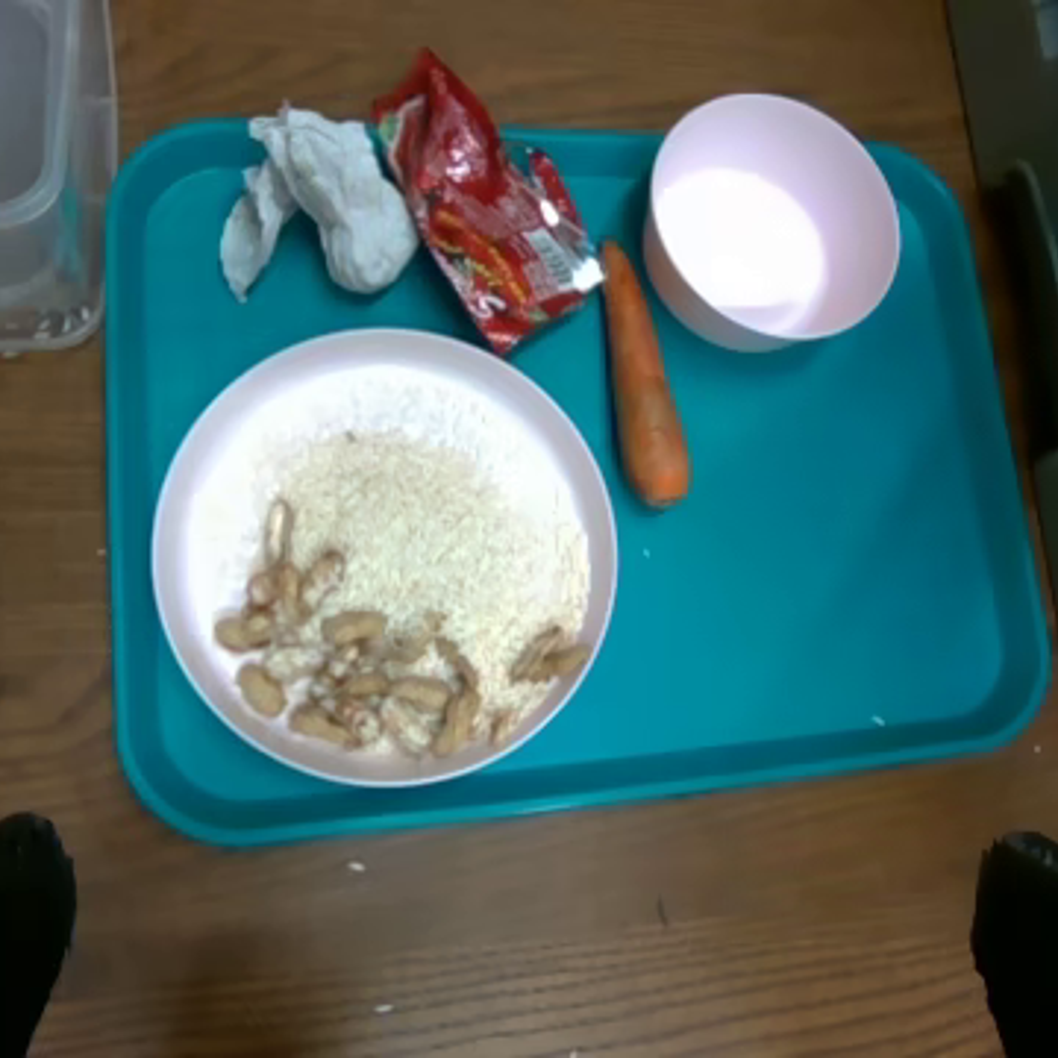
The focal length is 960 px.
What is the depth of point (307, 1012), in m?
0.363
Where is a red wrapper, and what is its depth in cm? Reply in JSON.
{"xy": [495, 210], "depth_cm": 42.8}
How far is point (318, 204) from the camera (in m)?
0.381
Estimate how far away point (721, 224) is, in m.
0.460
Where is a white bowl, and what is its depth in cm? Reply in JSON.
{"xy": [201, 598], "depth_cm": 37.6}
